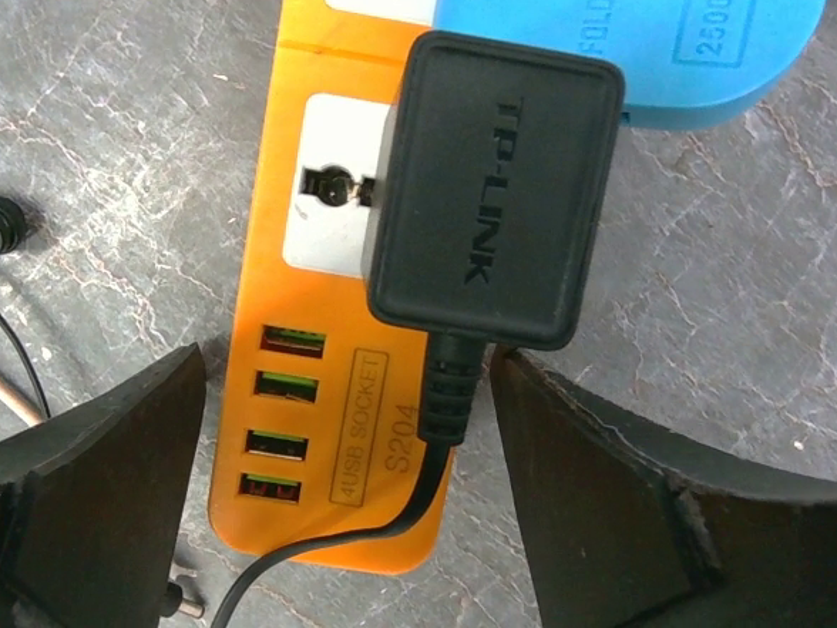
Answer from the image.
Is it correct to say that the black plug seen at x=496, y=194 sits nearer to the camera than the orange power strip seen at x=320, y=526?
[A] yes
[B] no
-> A
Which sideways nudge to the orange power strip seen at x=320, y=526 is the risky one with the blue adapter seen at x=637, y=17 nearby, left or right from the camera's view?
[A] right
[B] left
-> A
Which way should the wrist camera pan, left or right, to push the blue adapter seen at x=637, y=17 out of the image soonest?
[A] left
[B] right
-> A
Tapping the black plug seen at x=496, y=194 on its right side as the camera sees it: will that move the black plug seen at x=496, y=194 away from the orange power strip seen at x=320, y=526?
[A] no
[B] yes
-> A
